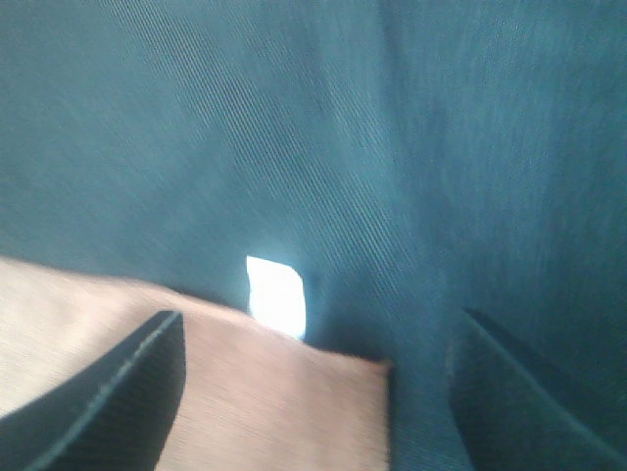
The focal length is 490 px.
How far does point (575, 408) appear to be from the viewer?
0.07m

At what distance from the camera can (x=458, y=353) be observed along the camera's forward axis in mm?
112

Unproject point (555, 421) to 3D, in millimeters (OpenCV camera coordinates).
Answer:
(36, 30, 73)

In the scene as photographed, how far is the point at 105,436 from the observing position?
7.6cm

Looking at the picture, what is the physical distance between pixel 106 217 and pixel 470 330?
6.17 inches

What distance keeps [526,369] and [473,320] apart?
0.02 m

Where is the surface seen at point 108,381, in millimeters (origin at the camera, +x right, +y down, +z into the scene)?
(-34, 27, 82)

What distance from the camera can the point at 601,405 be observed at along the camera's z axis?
0.247ft

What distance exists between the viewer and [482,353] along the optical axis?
9.8 centimetres

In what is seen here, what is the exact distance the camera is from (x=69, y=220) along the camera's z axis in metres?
0.20

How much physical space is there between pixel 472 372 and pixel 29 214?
7.27 inches

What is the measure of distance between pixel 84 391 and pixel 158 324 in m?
0.03

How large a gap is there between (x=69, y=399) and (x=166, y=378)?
28mm

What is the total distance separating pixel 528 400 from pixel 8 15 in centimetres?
25.9

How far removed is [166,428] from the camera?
0.10m

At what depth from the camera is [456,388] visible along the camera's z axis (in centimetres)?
11.3

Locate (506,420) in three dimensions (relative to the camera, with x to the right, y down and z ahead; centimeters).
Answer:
(3.5, 3.6, 8.9)

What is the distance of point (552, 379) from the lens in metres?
0.08
